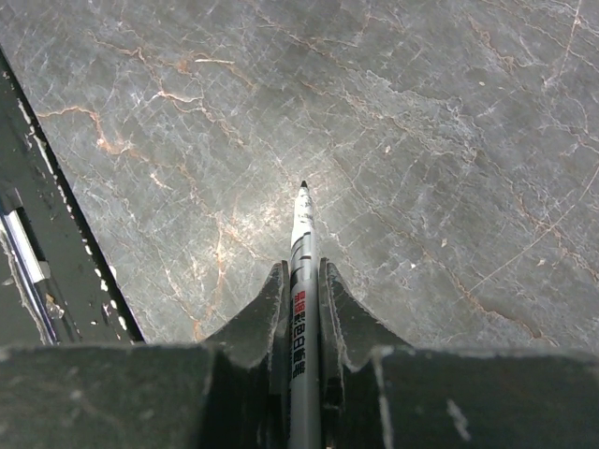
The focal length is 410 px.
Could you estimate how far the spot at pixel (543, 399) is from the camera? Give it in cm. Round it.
3 cm
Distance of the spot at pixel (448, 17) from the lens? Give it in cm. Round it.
27 cm
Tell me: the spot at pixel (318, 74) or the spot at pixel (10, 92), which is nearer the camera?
the spot at pixel (318, 74)
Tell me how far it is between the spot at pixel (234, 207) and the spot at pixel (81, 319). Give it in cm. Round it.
15 cm
